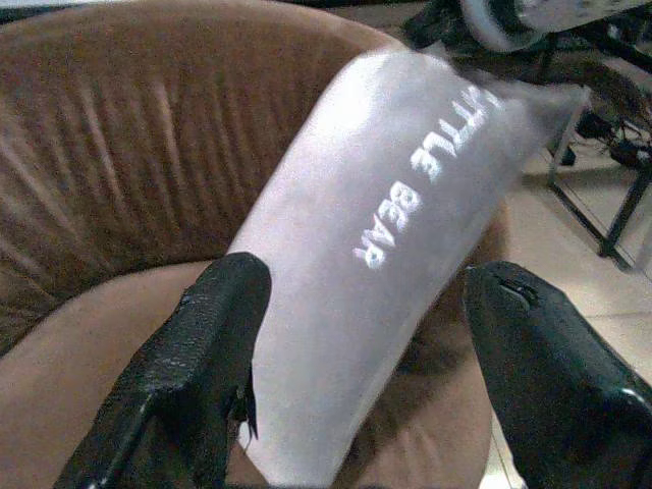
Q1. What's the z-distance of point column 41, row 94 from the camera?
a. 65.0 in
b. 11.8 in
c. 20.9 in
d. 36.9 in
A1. c

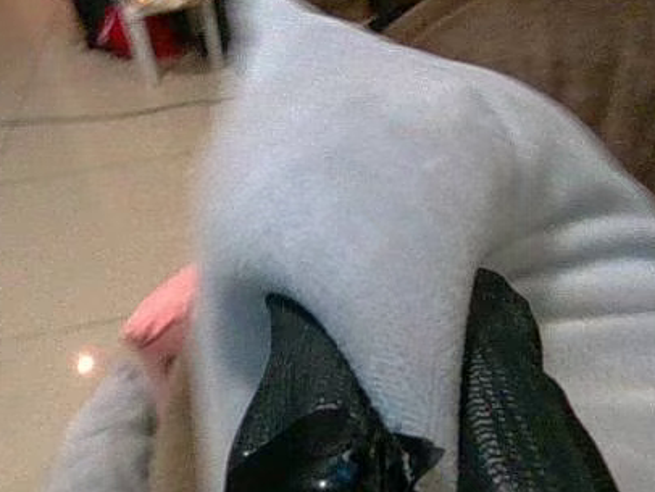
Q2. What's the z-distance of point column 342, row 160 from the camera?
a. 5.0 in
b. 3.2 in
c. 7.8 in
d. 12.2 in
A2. b

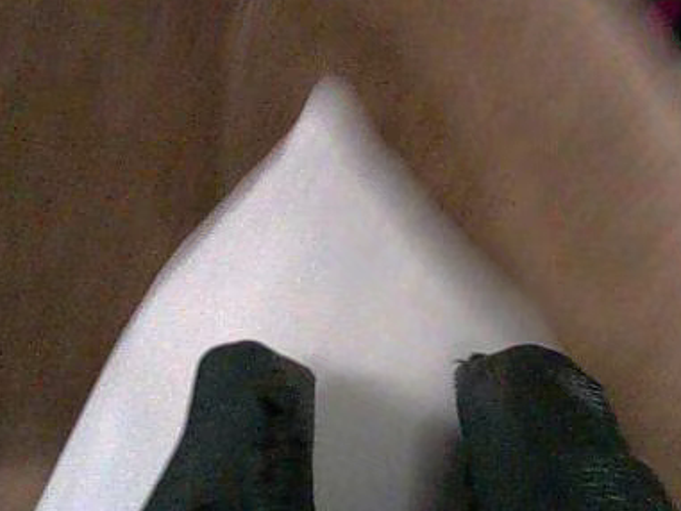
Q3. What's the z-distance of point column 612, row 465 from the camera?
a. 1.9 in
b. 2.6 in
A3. b

